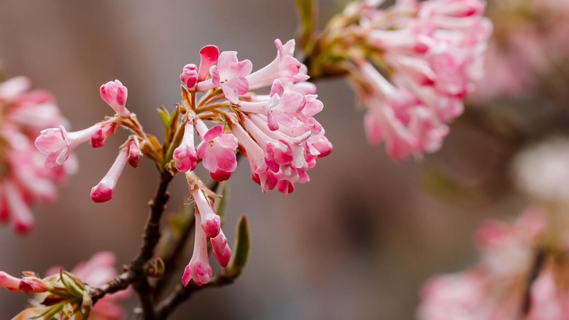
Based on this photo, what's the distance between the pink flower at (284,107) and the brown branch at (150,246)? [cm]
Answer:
approximately 3.6 cm
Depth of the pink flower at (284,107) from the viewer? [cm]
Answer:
approximately 10.9 cm
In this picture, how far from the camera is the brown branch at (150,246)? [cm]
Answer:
approximately 12.1 cm
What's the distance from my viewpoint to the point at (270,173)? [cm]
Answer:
approximately 11.2 cm
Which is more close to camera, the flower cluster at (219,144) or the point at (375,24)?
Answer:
the flower cluster at (219,144)
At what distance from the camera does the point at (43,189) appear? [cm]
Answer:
approximately 17.4 cm
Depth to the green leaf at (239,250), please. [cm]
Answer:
approximately 13.4 cm
